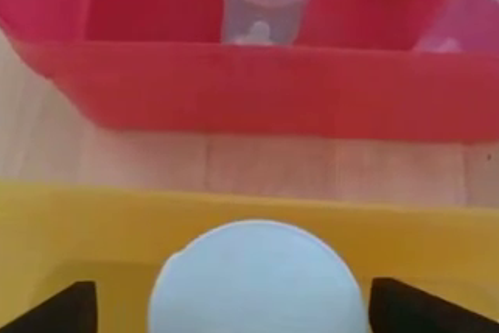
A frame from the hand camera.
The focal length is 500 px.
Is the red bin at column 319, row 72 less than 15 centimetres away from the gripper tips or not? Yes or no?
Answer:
Yes
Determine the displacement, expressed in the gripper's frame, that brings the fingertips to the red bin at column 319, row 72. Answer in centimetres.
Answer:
2 centimetres to the right; 5 centimetres up; 4 centimetres forward
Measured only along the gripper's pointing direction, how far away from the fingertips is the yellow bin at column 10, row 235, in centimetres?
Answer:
Around 3 centimetres
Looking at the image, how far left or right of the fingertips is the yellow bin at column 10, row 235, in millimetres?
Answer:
59 millimetres to the left
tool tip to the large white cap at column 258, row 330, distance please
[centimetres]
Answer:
Around 1 centimetre
